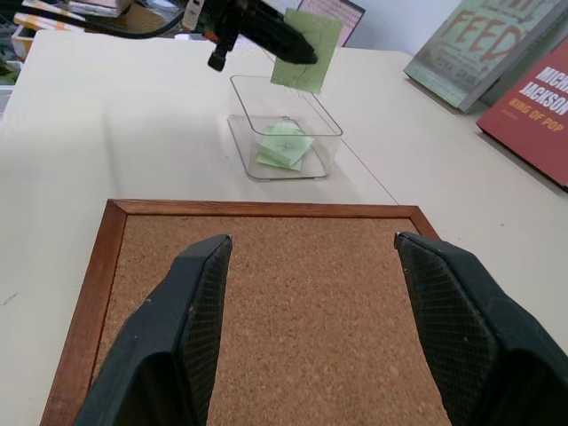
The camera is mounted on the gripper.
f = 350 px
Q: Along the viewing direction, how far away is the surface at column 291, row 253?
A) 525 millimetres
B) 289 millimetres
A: B)
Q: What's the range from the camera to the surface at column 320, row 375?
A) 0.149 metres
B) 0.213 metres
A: B)
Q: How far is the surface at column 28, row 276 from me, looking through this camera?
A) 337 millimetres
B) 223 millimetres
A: B)
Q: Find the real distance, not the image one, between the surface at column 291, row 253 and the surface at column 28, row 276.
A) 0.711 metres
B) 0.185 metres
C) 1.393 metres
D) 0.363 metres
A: B)
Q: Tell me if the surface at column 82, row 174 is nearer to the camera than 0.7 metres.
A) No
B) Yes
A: B)
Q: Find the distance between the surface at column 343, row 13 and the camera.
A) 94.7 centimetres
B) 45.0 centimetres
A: A)
